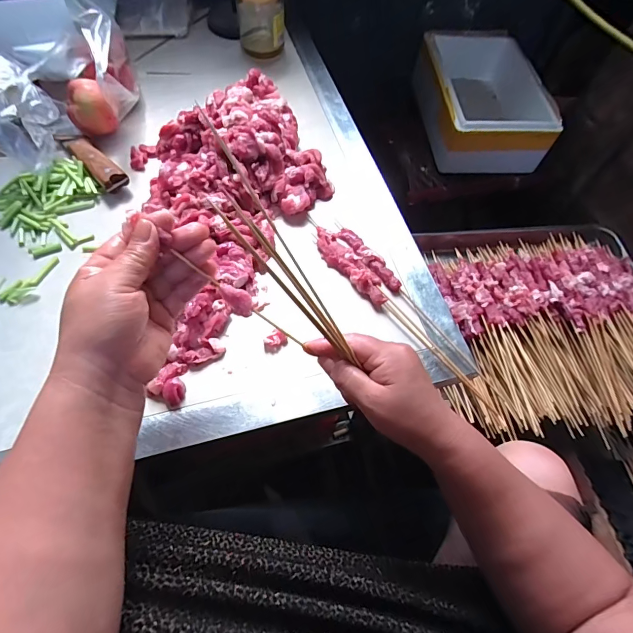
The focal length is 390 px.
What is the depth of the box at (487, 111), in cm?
90.8
